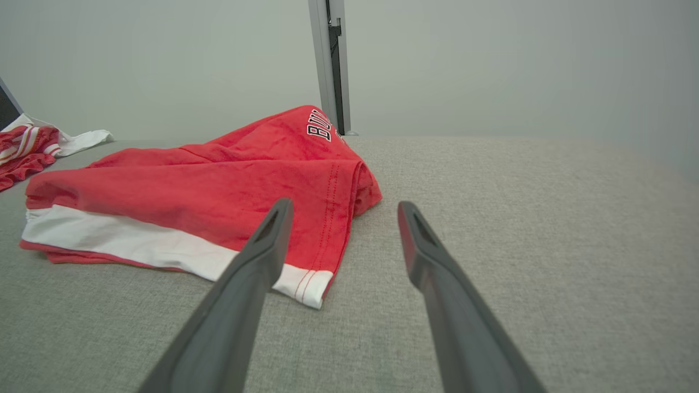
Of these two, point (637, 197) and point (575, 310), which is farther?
point (637, 197)

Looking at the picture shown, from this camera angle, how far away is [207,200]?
0.206 metres

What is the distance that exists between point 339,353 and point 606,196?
0.926 feet

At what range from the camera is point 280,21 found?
1.930ft

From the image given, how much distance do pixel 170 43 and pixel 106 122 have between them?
0.368 m

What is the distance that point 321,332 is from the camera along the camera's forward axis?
0.158 metres

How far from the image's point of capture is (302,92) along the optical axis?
0.672 m

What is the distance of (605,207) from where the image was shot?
0.760ft

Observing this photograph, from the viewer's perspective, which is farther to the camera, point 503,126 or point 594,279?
point 503,126

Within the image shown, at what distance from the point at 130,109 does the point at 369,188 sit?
87.5cm

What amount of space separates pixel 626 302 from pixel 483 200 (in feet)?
0.394

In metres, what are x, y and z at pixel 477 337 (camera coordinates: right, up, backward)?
(0.029, -0.033, -0.060)

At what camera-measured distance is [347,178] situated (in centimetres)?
20.0

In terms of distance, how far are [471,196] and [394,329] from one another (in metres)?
0.154

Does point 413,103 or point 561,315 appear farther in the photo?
point 413,103

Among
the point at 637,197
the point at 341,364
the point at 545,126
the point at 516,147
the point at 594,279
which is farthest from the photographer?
the point at 545,126

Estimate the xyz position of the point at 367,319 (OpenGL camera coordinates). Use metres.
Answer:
(0.011, -0.077, -0.163)

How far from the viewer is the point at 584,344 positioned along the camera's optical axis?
14.2 cm

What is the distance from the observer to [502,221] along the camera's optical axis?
8.80 inches

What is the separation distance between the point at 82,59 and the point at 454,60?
0.968 metres

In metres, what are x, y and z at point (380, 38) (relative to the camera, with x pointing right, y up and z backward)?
(0.072, 0.343, -0.586)

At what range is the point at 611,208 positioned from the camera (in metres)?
0.230

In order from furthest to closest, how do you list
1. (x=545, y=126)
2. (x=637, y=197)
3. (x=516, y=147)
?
(x=545, y=126)
(x=516, y=147)
(x=637, y=197)
